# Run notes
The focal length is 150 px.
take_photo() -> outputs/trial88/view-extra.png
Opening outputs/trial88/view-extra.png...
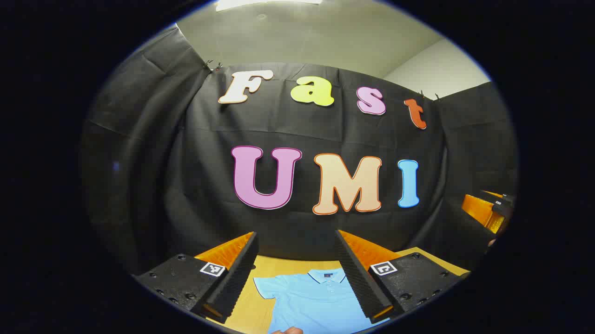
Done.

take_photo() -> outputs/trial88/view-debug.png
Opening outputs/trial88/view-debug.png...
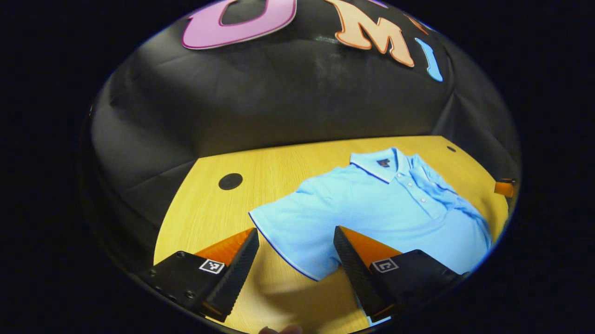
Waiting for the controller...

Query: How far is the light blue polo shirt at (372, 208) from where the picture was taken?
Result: ~21 centimetres
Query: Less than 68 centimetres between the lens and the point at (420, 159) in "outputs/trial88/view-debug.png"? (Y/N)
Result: Y
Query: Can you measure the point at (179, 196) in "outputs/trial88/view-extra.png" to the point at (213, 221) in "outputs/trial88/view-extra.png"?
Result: ~25 centimetres
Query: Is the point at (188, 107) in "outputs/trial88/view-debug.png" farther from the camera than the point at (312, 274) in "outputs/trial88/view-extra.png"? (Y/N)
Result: N
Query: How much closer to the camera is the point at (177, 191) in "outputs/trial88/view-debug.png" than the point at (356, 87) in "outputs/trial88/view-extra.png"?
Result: 50 centimetres
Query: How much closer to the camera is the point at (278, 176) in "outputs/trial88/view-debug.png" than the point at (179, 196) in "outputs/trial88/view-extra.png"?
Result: 31 centimetres
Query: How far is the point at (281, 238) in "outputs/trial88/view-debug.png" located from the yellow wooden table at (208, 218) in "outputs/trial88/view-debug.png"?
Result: ~13 centimetres
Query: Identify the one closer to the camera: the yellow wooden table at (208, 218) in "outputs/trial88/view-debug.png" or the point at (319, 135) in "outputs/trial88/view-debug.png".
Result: The yellow wooden table at (208, 218) in "outputs/trial88/view-debug.png"
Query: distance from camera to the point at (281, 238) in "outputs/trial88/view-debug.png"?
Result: ~17 centimetres
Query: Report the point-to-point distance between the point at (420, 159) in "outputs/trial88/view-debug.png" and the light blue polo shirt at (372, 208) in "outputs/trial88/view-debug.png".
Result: ~25 centimetres
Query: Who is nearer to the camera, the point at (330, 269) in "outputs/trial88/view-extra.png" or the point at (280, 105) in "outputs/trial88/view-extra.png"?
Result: The point at (330, 269) in "outputs/trial88/view-extra.png"
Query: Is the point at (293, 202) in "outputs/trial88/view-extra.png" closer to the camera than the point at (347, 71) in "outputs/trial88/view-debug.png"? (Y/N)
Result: N
